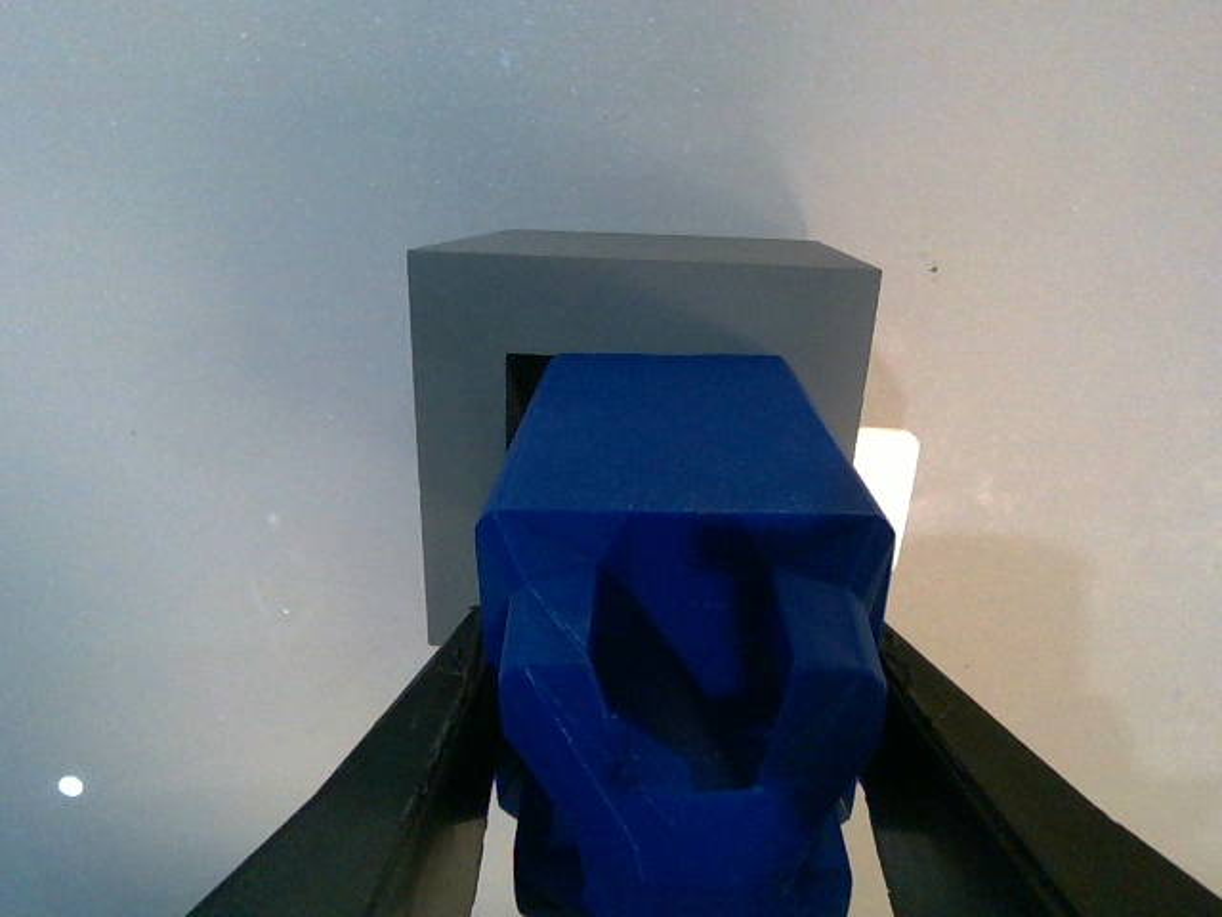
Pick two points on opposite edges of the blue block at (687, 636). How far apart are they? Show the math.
Actual span ~ 4.2 cm
Edge pixels: (485, 636), (877, 636)
Apparent span = 877 - 485 = 392 px
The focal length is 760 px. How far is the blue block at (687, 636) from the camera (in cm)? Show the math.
Depth = focal length * actual span / apparent span = 760 * 4.2 / 392 = 8.1 cm
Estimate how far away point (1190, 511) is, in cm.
22.3
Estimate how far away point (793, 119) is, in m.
0.200
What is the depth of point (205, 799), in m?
0.297
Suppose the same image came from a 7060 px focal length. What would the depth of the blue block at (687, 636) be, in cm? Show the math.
Depth = focal length * actual span / apparent span = 7060 * 4.2 / 392 = 75.6 cm
